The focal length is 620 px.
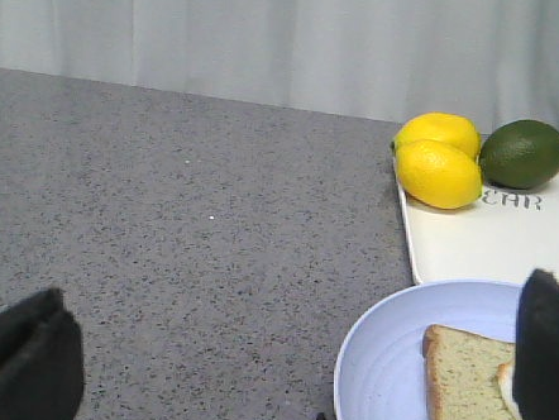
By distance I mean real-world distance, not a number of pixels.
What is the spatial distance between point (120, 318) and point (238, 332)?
73 mm

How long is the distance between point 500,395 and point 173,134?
1.379 ft

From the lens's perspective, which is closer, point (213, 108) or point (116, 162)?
point (116, 162)

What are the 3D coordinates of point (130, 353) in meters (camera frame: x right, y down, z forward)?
(-0.085, 0.082, 0.364)

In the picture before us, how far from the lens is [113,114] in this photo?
664mm

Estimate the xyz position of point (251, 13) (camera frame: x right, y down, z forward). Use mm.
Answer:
(-31, -217, 688)

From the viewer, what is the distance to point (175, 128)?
651 mm

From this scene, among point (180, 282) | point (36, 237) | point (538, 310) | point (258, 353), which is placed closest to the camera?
point (538, 310)

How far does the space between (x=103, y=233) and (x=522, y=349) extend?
408 mm

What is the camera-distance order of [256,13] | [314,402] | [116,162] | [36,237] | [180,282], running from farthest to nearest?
[256,13] → [116,162] → [36,237] → [180,282] → [314,402]

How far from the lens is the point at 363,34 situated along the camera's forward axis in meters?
0.692

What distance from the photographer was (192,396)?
339 mm

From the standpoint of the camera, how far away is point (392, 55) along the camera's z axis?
27.53 inches

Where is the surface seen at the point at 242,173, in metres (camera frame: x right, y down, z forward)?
(-0.034, -0.033, 0.575)

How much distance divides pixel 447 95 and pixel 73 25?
0.431m

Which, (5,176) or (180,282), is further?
(5,176)

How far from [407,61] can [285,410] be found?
18.91 inches

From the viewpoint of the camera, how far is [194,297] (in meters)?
0.413

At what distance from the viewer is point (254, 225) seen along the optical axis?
49.9 cm

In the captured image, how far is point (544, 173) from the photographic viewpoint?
572 mm

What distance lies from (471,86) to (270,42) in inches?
9.34

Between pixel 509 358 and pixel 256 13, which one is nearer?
pixel 509 358

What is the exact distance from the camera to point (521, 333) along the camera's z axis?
0.099 meters
